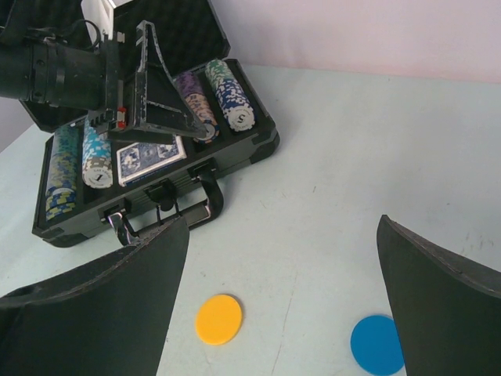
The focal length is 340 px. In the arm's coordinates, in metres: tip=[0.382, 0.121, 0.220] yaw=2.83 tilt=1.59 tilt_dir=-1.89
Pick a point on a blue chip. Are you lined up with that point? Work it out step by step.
Blue chip: pixel (377, 344)
Where the gripper would land if it went straight down: (336, 349)
Error right in the picture ≈ 0.037 m
Error up in the picture ≈ 0.002 m
Picture right, in the arm's axes = (cos(yaw), sin(yaw)) = (cos(2.83), sin(2.83)) = (-0.952, 0.307)
Picture up, in the arm's axes = (-sin(yaw), cos(yaw)) = (-0.307, -0.952)
Move = error right · picture right + error up · picture up = 0.037 · (-0.952, 0.307) + 0.002 · (-0.307, -0.952) = (-0.036, 0.009) m
Target = tip + move = (0.382, 0.121) + (-0.036, 0.009) = (0.346, 0.130) m
Length of the move = √((-0.036)² + 0.009²) = 0.037 m
Lined up (within 0.02 m)? 0.037 ≥ 0.02, so no
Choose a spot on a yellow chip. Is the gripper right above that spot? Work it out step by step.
Yellow chip: pixel (219, 318)
Where the gripper would land if it went straight down: (336, 349)
Error right in the picture ≈ -0.116 m
Error up in the picture ≈ 0.036 m
Picture right, in the arm's axes = (cos(yaw), sin(yaw)) = (cos(2.83), sin(2.83)) = (-0.952, 0.307)
Picture up, in the arm's axes = (-sin(yaw), cos(yaw)) = (-0.307, -0.952)
Move = error right · picture right + error up · picture up = -0.116 · (-0.952, 0.307) + 0.036 · (-0.307, -0.952) = (0.099, -0.070) m
Target = tip + move = (0.382, 0.121) + (0.099, -0.070) = (0.481, 0.051) m
Length of the move = √(0.099² + (-0.070)²) = 0.121 m
Lined up (within 0.02 m)? 0.121 ≥ 0.02, so no
